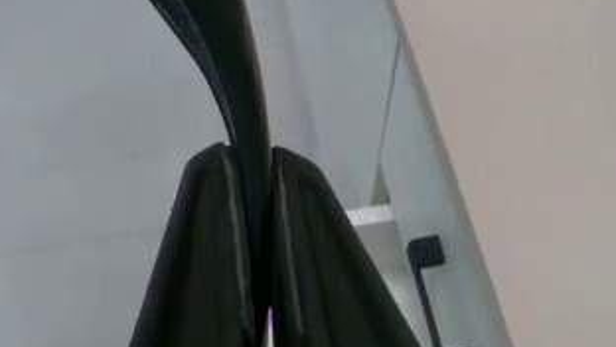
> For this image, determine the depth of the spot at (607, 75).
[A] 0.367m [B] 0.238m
A
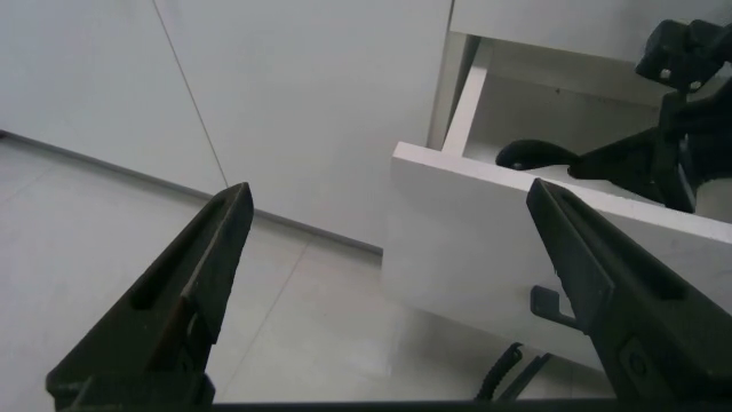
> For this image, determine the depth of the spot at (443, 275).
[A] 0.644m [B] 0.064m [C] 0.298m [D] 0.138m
C
